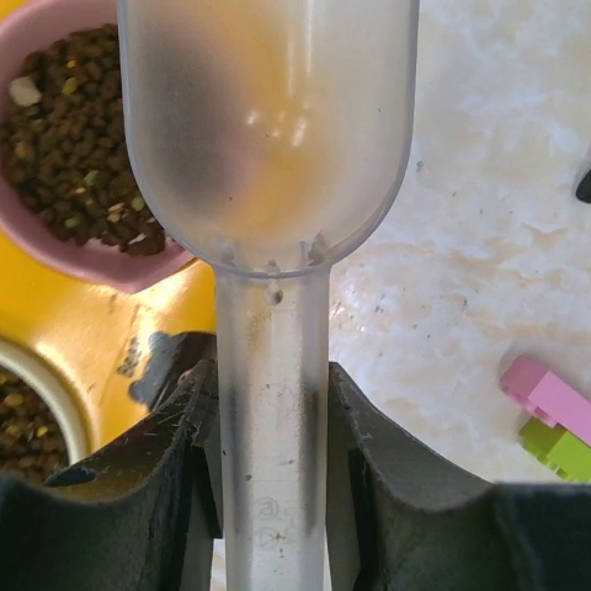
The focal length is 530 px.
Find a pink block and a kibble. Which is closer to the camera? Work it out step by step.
Pink block: pixel (532, 384), depth ≈ 29.4 cm
Kibble: pixel (60, 129), depth ≈ 24.1 cm
Depths: 24.1 < 29.4
Closer to the camera: kibble
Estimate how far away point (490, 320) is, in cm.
31.5
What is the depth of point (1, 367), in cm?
25.6
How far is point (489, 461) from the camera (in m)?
0.328
